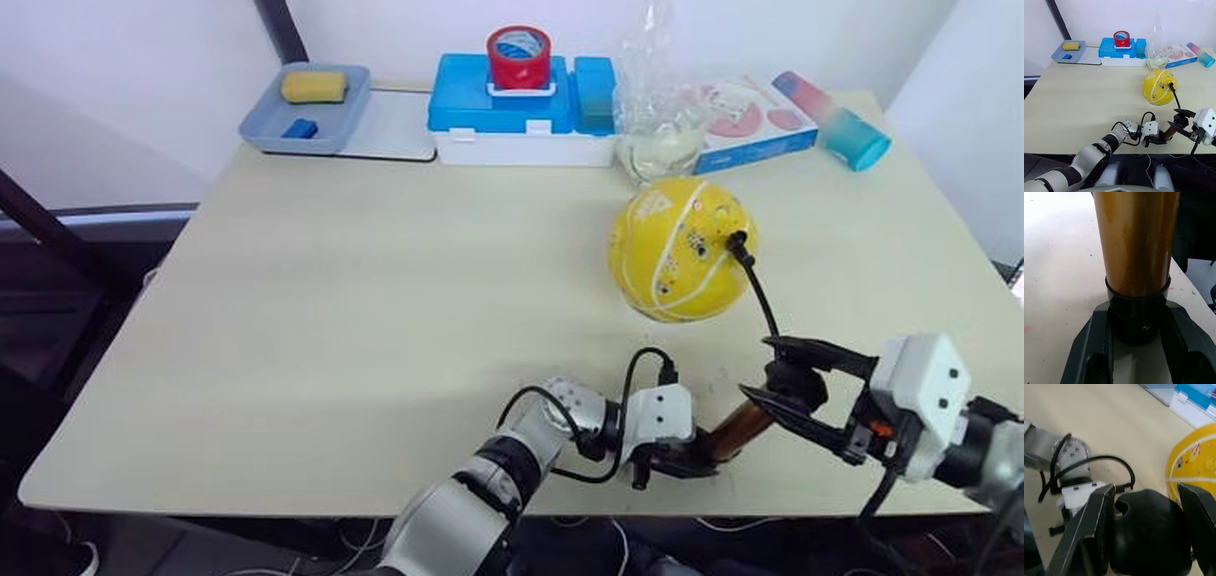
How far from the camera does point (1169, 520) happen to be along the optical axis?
0.247ft

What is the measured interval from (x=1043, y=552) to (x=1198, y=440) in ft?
0.908

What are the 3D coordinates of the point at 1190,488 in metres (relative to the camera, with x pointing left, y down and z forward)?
(-0.038, 0.004, 0.082)

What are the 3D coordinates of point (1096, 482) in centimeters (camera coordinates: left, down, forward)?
(2.8, 0.3, 19.0)

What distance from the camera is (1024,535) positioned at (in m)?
0.434

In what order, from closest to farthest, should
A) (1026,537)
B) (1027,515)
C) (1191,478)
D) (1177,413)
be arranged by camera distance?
(1191,478) → (1027,515) → (1026,537) → (1177,413)

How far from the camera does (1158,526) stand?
0.072m

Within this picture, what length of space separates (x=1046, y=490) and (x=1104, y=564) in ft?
0.544

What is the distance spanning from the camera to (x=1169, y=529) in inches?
2.86

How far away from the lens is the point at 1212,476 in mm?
200

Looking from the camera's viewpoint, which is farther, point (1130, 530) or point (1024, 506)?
point (1024, 506)

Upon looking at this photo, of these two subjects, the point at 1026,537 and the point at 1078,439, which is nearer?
the point at 1078,439

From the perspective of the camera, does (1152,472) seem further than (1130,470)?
Yes

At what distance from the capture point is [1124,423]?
48.3cm

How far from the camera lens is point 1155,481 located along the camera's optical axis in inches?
13.62

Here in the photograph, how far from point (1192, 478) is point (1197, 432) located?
82 mm

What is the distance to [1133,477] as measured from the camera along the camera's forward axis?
0.680ft

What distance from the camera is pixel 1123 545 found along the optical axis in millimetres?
69

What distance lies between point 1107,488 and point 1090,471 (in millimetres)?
162

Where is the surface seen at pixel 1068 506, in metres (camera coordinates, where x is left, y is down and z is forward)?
(0.052, 0.027, 0.160)

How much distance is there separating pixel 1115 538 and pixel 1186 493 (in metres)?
0.045

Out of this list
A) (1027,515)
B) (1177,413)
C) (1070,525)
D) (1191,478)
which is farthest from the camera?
(1177,413)
